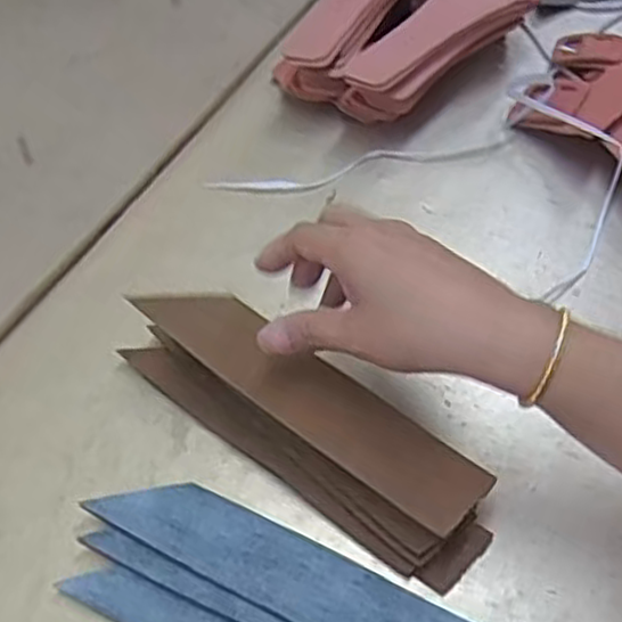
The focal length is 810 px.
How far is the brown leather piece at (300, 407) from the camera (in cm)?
41.0
